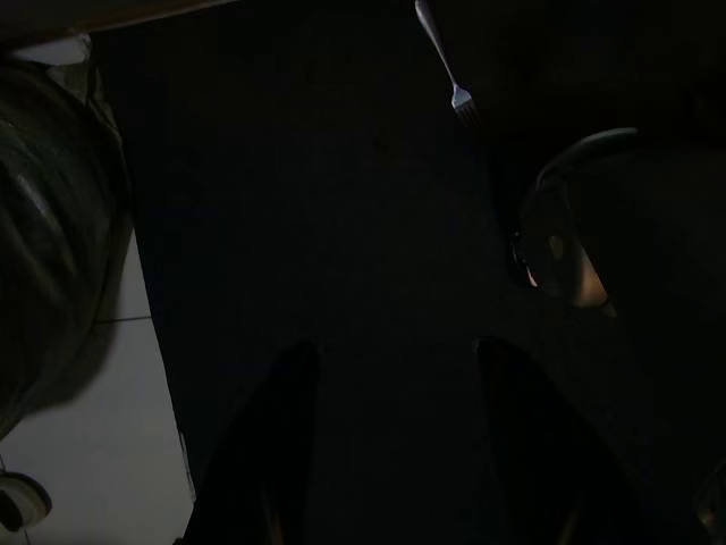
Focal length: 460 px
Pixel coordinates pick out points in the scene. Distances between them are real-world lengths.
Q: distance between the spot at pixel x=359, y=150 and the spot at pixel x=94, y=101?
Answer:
0.377 m.
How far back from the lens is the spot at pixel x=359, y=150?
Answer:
0.623 m.
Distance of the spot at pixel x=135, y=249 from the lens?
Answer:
0.706 m.
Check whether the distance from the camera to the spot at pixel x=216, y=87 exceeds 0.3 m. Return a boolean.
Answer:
True
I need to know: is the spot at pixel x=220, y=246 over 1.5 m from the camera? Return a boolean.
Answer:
False
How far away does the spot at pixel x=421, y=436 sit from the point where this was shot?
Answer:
0.702 m.
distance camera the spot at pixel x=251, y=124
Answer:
0.637 m.
